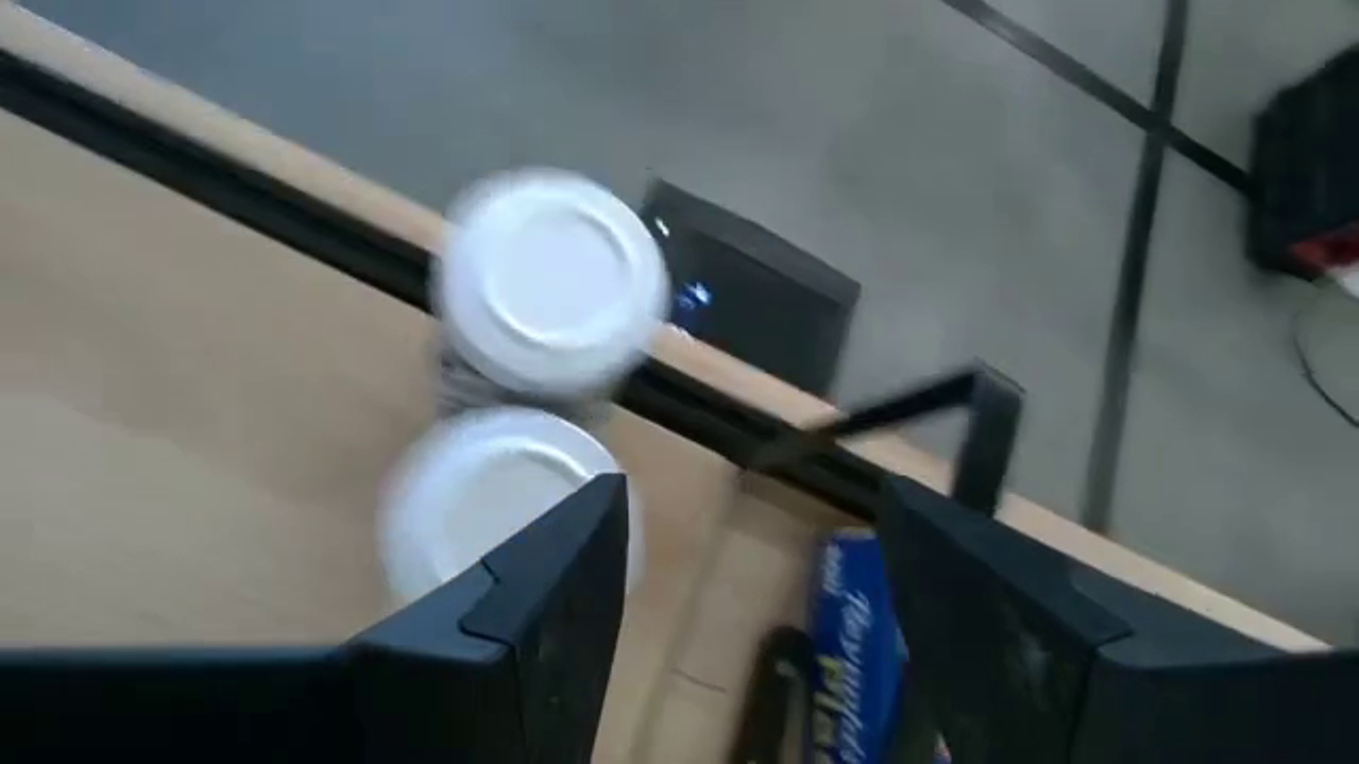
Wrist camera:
Q: Find the distance between the white-lidded jar seen at (548, 276) and the camera.
(1) 14 cm
(2) 8 cm
A: (1)
Q: Give me the width of the white-lidded jar seen at (548, 276), please.
(1) 5 cm
(2) 10 cm
(3) 2 cm
(4) 1 cm
A: (1)
